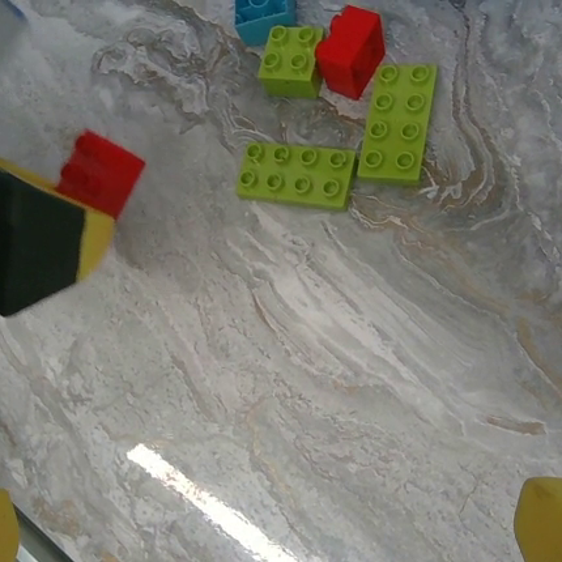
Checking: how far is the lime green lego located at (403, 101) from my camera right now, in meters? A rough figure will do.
0.27 m

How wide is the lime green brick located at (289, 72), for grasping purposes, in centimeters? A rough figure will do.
3 cm

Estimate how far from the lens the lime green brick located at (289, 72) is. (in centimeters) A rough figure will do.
28 cm

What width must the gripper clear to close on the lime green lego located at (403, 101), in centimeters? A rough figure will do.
3 cm

